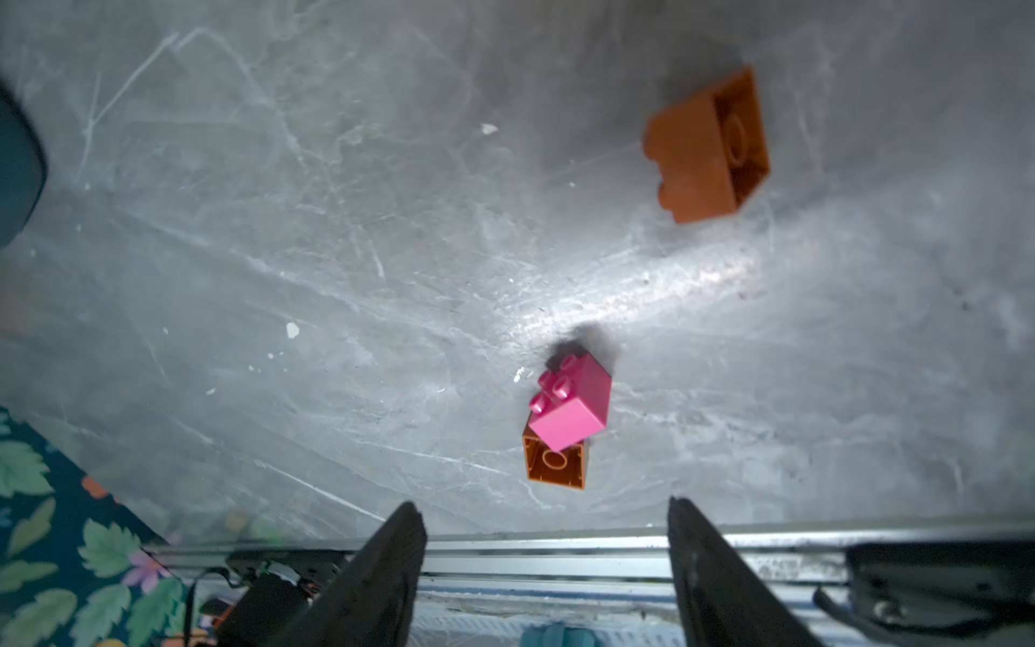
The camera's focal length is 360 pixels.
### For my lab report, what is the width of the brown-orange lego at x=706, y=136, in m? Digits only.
0.037

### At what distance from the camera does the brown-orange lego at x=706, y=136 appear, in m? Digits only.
0.099

